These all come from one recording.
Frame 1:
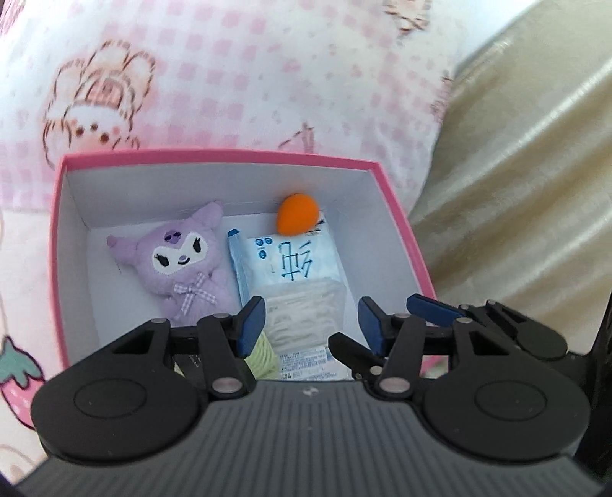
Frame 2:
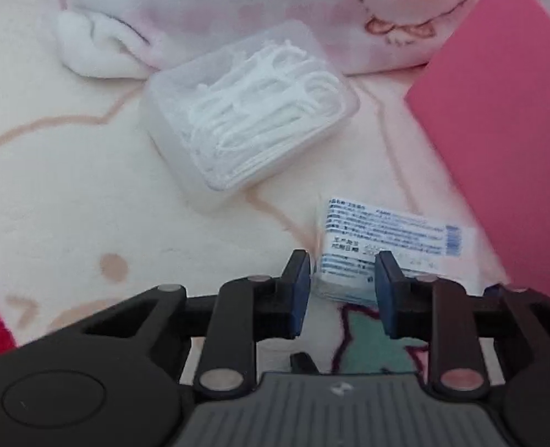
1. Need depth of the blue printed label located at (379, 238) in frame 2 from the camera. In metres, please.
0.170
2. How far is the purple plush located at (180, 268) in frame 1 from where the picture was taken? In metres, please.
0.210
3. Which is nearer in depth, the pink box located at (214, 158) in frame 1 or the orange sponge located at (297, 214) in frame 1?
pink box
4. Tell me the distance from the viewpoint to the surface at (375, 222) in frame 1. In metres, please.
0.294
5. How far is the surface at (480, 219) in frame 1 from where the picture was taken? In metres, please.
0.544
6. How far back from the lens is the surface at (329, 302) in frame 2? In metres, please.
0.176
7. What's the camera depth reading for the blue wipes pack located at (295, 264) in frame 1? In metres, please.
0.287
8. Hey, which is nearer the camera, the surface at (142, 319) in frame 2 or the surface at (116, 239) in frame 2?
surface at (142, 319) in frame 2
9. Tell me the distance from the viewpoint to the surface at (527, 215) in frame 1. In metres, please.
0.438
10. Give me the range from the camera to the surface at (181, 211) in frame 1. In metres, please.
0.238
